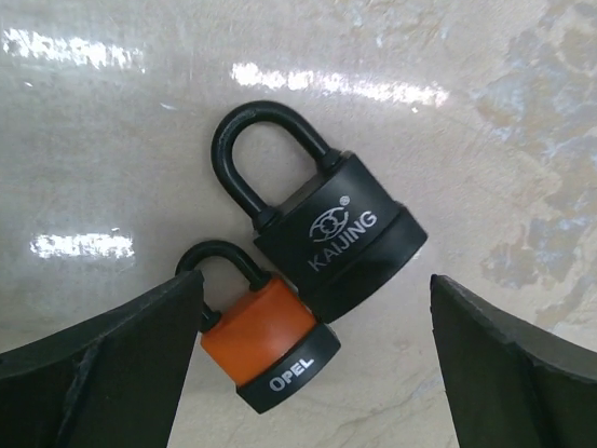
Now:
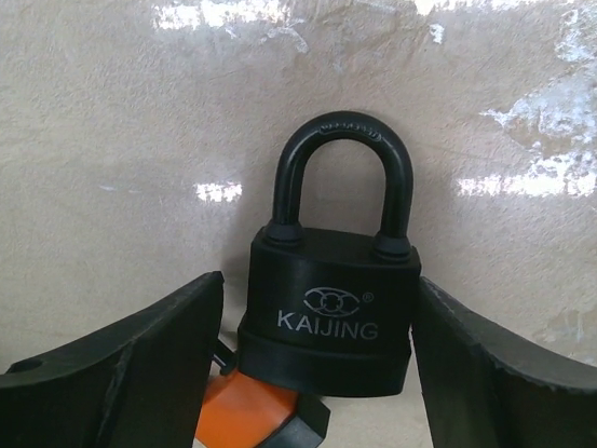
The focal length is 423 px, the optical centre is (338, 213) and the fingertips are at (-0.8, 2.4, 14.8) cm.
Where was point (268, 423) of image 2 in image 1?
[293, 334]
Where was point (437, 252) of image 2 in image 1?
[426, 191]
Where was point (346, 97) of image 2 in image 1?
[381, 64]
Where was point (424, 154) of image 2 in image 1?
[426, 115]
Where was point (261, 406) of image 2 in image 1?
[287, 317]
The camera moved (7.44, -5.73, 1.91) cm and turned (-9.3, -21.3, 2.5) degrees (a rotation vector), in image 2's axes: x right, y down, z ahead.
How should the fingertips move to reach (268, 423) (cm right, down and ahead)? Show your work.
Same point in image 1: (293, 334)
Lens distortion: small
Corrected for the turn = (293, 334) rotated by (9.3, 21.3, -2.5) degrees = (456, 263)
Disparity in x = 456 − 268 = 188 px
Pixels from centre = 456 − 338 = 118 px
Depth = (focal length × move right − pixels from centre × move ahead) ÷ disparity = (423 × 7.44 − 118 × 1.91) ÷ 188 = (3147.12 − 225.38) ÷ 188 = 2921.74 ÷ 188 = 15.5 cm
Right of the camera = (x − centre x) × depth ÷ focal length = (268 − 338) × 15.5 ÷ 423 = -2.6 cm
Down from the camera = (y − centre y) × depth ÷ focal length = (423 − 213) × 15.5 ÷ 423 = 7.7 cm
From the fingertips = (right, down, depth) − fingertips = (-2.6, 7.7, 15.5) − (-0.8, 2.4, 14.8) = (-1.8, 5.3, 0.7) cm
If I closed now, would that point be between the fingertips? no
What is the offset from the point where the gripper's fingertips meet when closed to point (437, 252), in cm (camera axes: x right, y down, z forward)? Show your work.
Same point in image 1: (426, 191)
Lens distortion: small
Corrected for the turn = (426, 191) rotated by (9.3, 21.3, -2.5) degrees = (616, 102)
Disparity in x = 616 − 437 = 179 px
Pixels from centre = 616 − 338 = 278 px
Depth = (focal length × move right − pixels from centre × move ahead) ÷ disparity = (423 × 7.44 − 278 × 1.91) ÷ 179 = (3147.12 − 530.98) ÷ 179 = 2616.14 ÷ 179 = 14.6 cm
Right of the camera = (x − centre x) × depth ÷ focal length = (437 − 338) × 14.6 ÷ 423 = 3.4 cm
Down from the camera = (y − centre y) × depth ÷ focal length = (252 − 213) × 14.6 ÷ 423 = 1.3 cm
From the fingertips = (right, down, depth) − fingertips = (3.4, 1.3, 14.6) − (-0.8, 2.4, 14.8) = (4.2, -1.1, -0.2) cm
If I closed now, would that point be between the fingertips? maybe
